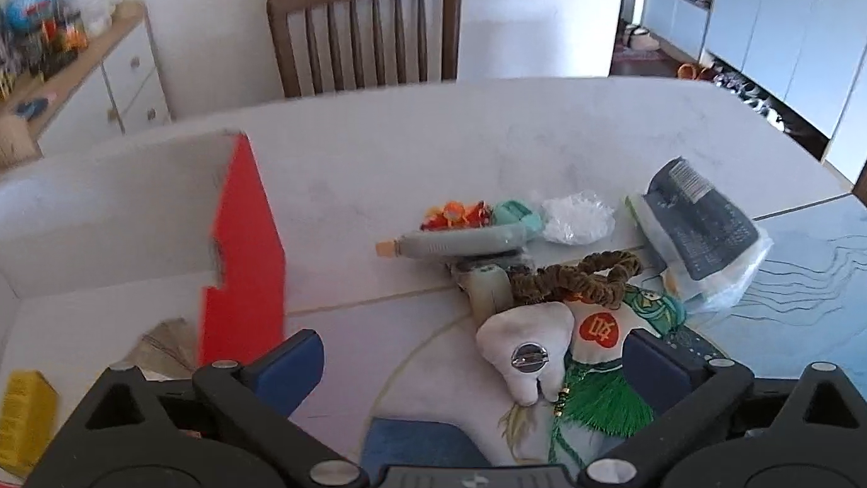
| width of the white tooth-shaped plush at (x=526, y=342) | 43 millimetres. |
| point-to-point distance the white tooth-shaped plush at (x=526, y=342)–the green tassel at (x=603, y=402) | 62 millimetres. |
